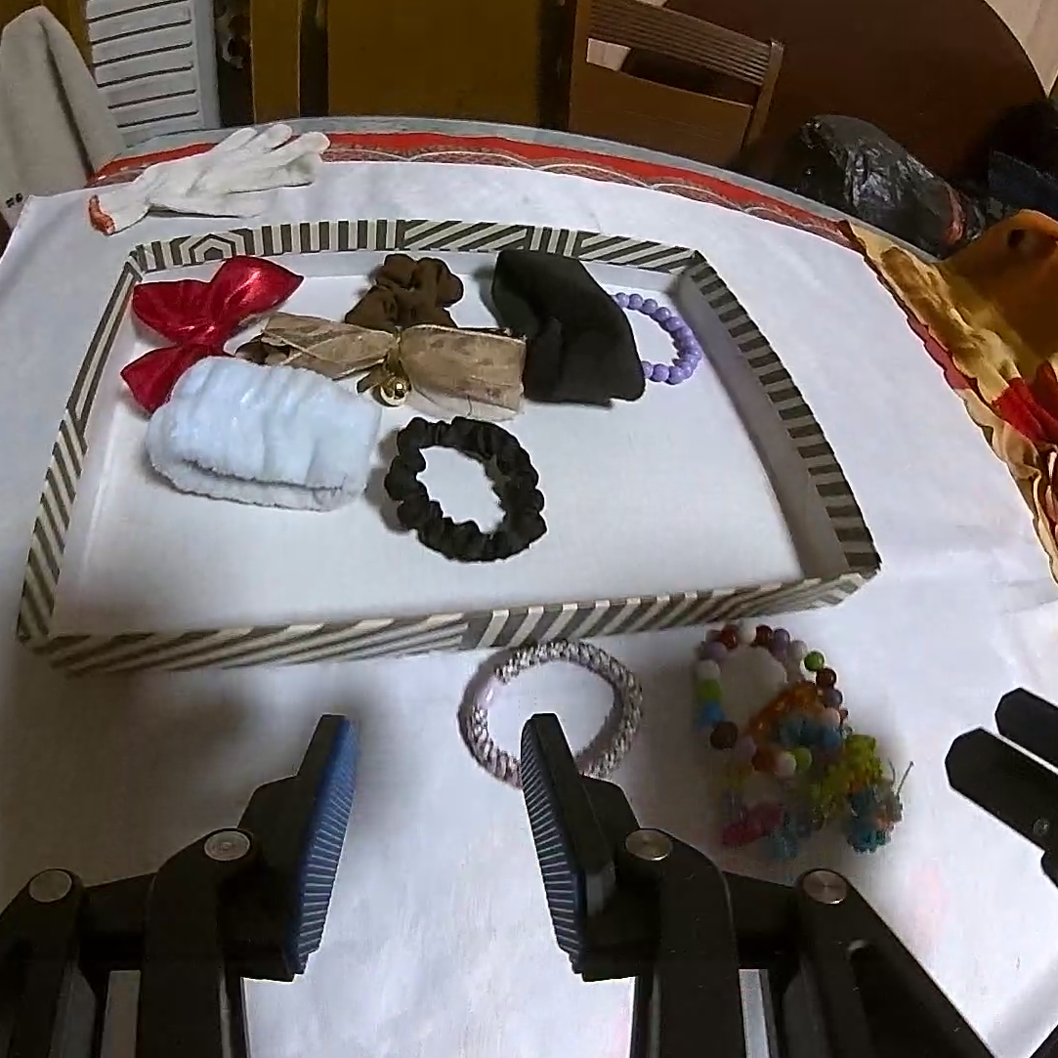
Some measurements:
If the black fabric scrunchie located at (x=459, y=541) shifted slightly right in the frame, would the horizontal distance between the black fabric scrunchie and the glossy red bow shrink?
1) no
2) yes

1

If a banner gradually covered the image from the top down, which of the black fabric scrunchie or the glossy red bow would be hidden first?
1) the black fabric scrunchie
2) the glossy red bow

2

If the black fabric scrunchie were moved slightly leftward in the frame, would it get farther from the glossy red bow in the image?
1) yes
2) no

2

